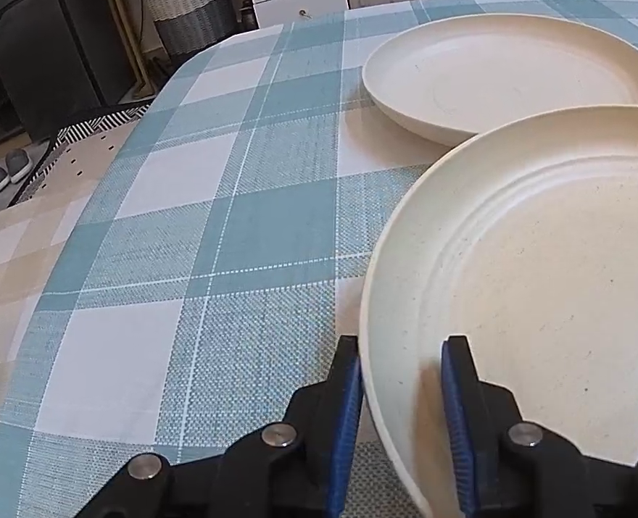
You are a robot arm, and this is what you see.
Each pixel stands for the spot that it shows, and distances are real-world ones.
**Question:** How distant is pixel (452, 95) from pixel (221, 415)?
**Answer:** Approx. 0.30 meters

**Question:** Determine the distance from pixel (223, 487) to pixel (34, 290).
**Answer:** Approx. 0.57 meters

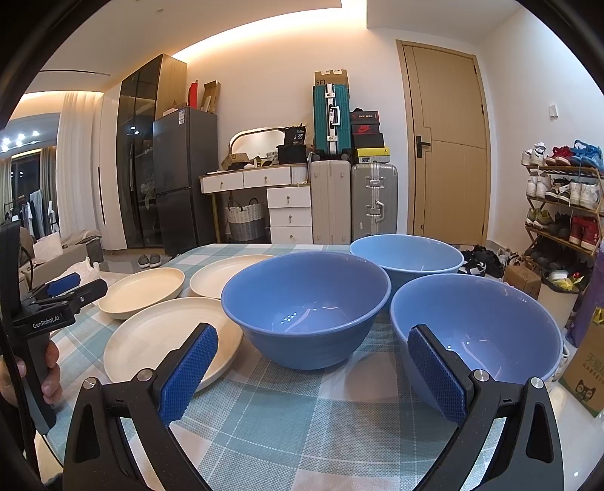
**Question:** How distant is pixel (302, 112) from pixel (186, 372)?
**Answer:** Approx. 2.65 meters

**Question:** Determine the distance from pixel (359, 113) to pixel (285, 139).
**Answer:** Approx. 0.74 meters

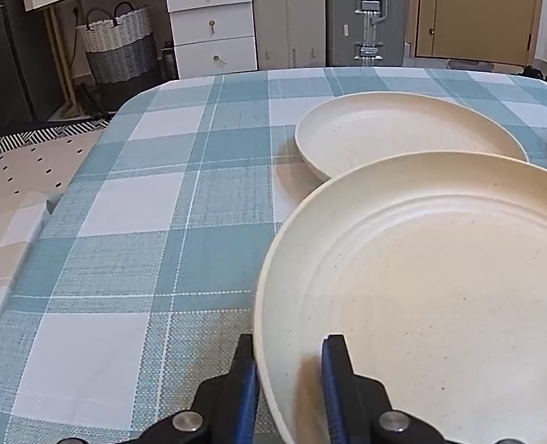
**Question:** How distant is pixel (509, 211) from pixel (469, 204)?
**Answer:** Approx. 0.03 meters

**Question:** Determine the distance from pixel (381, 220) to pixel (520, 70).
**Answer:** Approx. 3.38 meters

